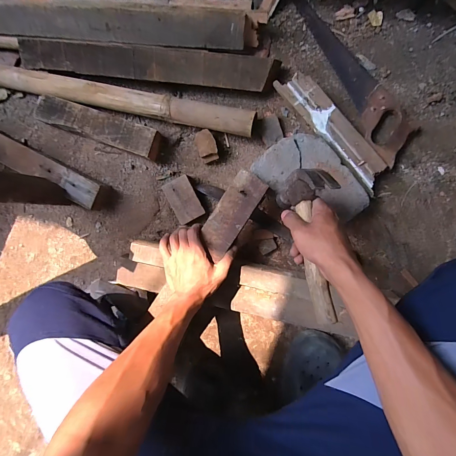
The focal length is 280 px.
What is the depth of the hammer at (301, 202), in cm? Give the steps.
Opposite edges: (322, 170), (319, 323)
True size parallel to the image plane ≈ 21.3 cm
Size in the image = √((322 − 319)² + (323 − 170)²) = 153 px
Depth = focal length × true size / size in the image = 280 × 21.3 / 153 = 39.0 cm
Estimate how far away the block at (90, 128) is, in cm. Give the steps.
Opposite edges: (36, 105), (160, 147)
True size parallel to the image plane ≈ 28.7 cm
Size in the image = √((160 − 36)² + (147 − 105)²) = 131 px
Depth = focal length × true size / size in the image = 280 × 28.7 / 131 = 61.3 cm
